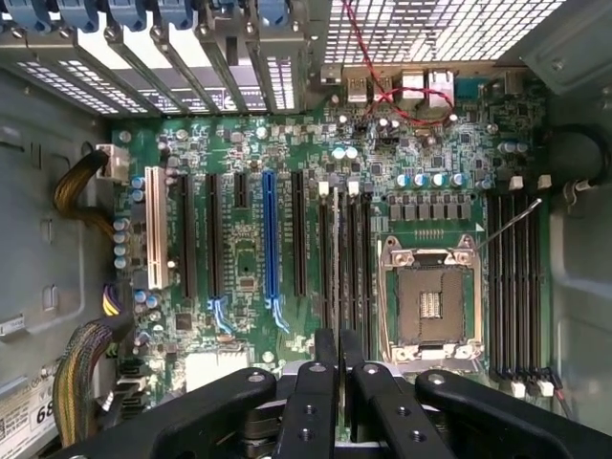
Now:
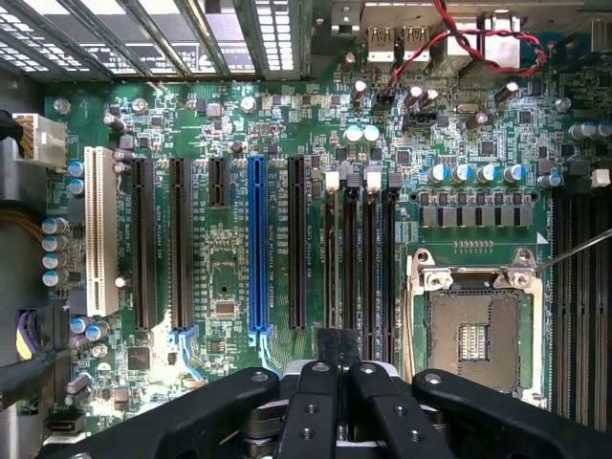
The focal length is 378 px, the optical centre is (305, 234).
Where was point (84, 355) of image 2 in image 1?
[143, 319]
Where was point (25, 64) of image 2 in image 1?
[103, 109]
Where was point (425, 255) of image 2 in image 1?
[393, 241]
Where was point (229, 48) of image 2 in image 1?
[247, 91]
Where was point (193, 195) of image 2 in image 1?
[222, 200]
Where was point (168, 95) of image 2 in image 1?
[202, 126]
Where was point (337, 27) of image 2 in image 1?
[324, 79]
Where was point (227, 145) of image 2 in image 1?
[246, 163]
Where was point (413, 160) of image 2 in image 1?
[383, 171]
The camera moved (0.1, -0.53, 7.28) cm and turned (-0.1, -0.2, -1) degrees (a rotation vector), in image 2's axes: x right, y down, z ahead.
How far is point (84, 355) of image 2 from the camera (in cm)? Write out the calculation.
Match in image 1: (143, 319)
Lens distortion: small
Corrected for the turn = (143, 319) rotated by (0.1, 0.2, 1) degrees = (143, 315)
Parallax in x = 143 − 84 = 59 px
Pixels from centre = 143 − 305 = -162 px
Depth = (focal length × move right − pixels from centre × move ahead) / parallax = (378 × 0.1 − (-162) × 7.28) / 59 = (37.8 − (-1179.36)) / 59 = 1217.16 / 59 = 20.6 cm
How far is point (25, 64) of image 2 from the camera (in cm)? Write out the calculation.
Match in image 1: (103, 109)
Lens distortion: small
Corrected for the turn = (103, 109) rotated by (0.1, 0.2, 1) degrees = (107, 105)
Parallax in x = 107 − 25 = 82 px
Pixels from centre = 107 − 305 = -198 px
Depth = (focal length × move right − pixels from centre × move ahead) / parallax = (378 × 0.1 − (-198) × 7.28) / 82 = (37.8 − (-1441.44)) / 82 = 1479.24 / 82 = 18.0 cm
